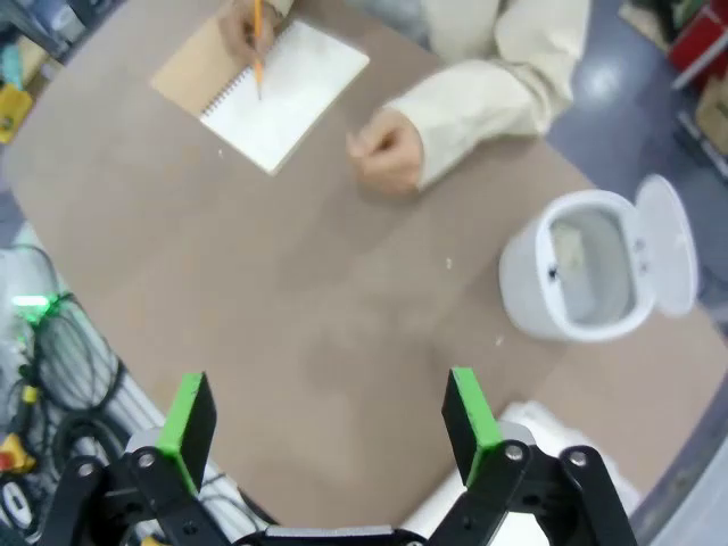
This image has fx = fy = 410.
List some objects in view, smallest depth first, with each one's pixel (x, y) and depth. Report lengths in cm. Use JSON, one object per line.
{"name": "white cloth", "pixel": [513, 63], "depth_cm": 43.0}
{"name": "white trash bin", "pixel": [594, 265], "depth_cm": 43.2}
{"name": "spiral notebook", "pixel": [306, 69], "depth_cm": 51.6}

